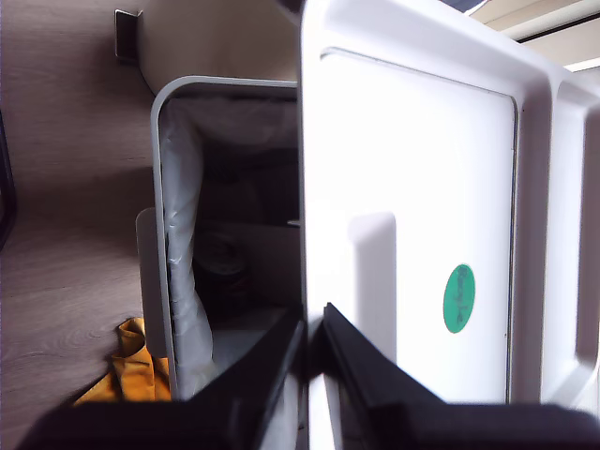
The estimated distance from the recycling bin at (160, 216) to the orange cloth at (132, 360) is 74 centimeters.
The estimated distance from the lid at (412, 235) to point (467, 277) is 6 centimeters.
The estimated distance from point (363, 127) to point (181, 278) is 15 centimeters.
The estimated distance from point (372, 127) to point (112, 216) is 80 centimeters.
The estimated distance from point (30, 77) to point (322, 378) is 88 centimeters.
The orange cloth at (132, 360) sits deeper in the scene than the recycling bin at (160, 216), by 63 centimeters.
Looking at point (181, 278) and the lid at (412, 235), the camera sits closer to the lid at (412, 235).
